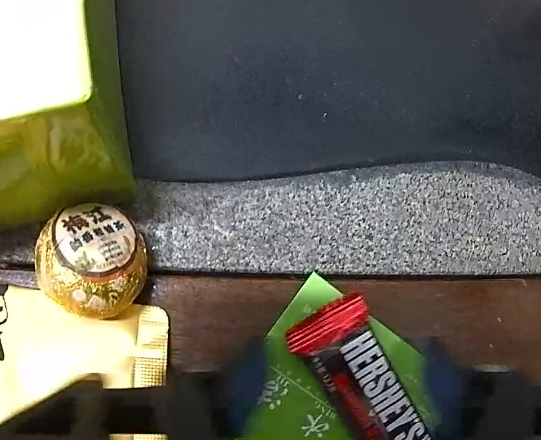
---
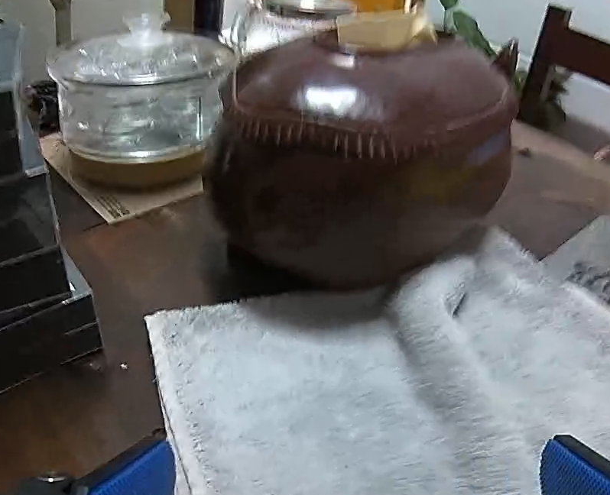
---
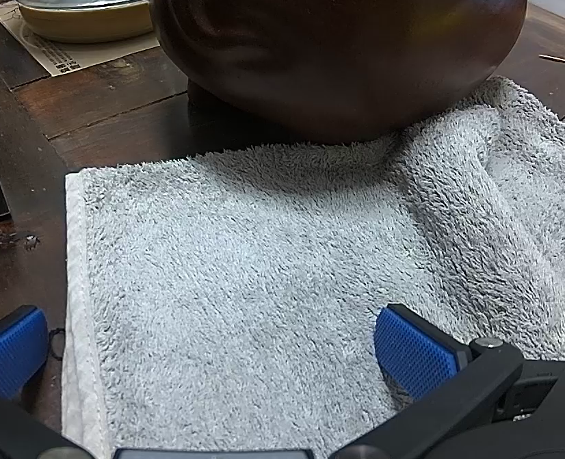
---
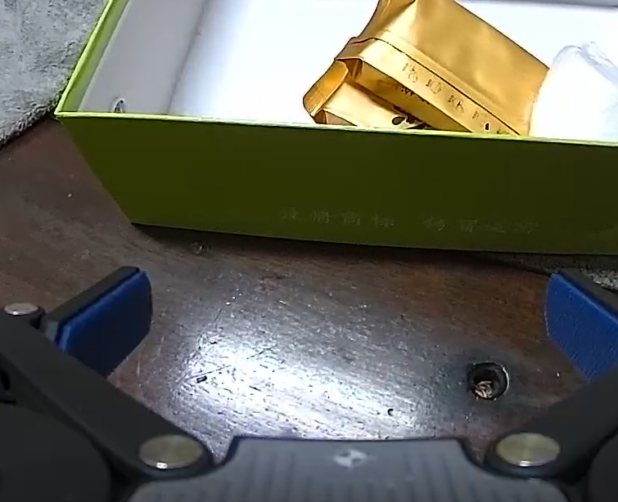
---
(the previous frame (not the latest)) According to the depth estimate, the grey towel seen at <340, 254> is 0.181 m from the camera.
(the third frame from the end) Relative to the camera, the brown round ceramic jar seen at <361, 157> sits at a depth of 0.271 m.
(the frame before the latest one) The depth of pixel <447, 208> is 0.173 m.
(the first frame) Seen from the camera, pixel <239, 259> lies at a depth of 0.180 m.
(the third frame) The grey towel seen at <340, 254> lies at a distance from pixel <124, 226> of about 0.078 m.
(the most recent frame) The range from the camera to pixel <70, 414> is 0.071 m.
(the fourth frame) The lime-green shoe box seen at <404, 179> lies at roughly 0.236 m from the camera.
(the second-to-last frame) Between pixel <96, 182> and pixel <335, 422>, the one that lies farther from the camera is pixel <96, 182>.
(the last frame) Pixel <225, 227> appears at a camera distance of 0.299 m.
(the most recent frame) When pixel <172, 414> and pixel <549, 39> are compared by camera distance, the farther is pixel <549, 39>.
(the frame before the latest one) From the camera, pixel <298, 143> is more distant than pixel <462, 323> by 0.064 m.
